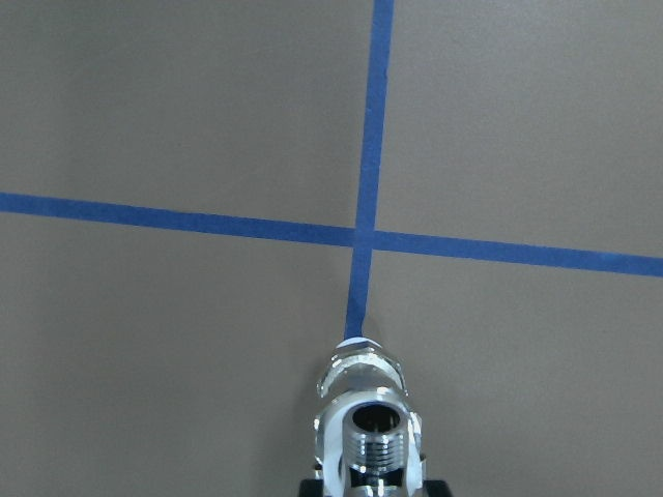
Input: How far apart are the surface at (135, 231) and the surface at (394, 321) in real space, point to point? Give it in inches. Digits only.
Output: 5.7
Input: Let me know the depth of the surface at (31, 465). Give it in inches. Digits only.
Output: 10.4
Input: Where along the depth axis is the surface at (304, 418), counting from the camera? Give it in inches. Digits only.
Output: 10.2
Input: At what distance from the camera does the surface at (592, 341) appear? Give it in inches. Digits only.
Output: 9.8
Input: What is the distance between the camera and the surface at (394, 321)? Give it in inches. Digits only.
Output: 9.9
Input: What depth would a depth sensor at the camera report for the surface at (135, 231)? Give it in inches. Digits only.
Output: 9.8
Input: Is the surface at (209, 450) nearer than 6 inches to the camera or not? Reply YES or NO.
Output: NO
